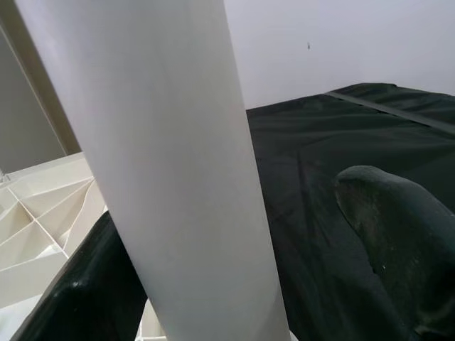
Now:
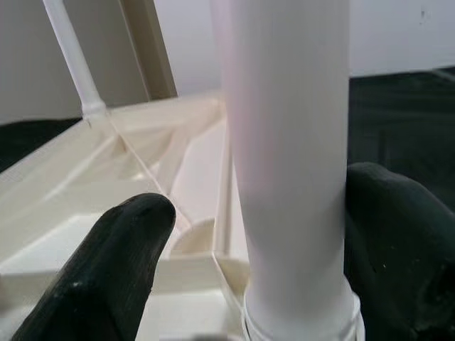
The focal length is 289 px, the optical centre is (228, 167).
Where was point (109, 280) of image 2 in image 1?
on the gripper
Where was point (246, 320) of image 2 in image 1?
out of view
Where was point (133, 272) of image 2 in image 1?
on the gripper
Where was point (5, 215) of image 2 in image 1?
out of view
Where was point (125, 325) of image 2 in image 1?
on the gripper
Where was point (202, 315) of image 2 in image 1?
out of view
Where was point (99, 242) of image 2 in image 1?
on the gripper
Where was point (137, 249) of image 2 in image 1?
on the gripper
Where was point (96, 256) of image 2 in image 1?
on the gripper
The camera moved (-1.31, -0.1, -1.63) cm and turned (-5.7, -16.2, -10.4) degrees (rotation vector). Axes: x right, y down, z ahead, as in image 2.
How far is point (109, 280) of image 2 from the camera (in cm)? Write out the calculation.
Same point in image 1: it moves with the camera, so can't triangulate
Estimated depth ≈ 5.9 cm
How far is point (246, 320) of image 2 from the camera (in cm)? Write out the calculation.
Same point in image 1: out of view, so can't triangulate
Estimated depth ≈ 11.1 cm
